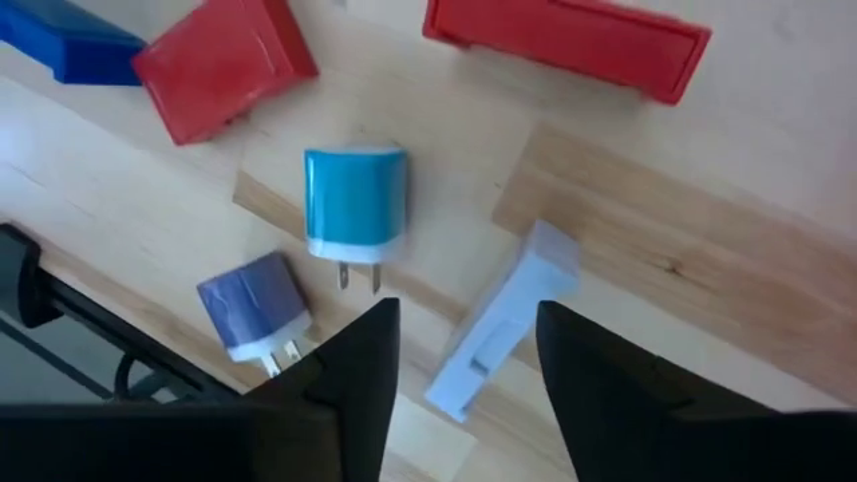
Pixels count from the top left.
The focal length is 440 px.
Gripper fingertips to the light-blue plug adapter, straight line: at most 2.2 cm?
No

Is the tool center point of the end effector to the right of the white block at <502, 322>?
No

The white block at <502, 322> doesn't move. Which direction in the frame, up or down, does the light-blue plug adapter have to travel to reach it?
Down

